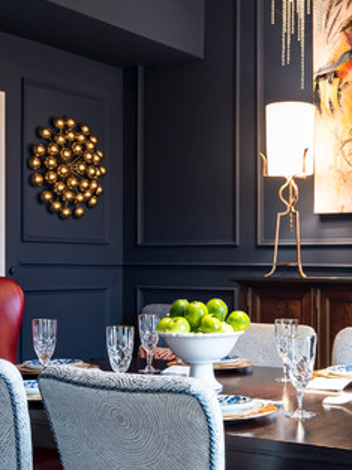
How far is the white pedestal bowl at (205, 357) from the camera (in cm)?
247.1
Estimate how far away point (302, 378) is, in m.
2.414
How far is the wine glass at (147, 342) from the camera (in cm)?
272.3
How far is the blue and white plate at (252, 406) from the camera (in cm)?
227.9
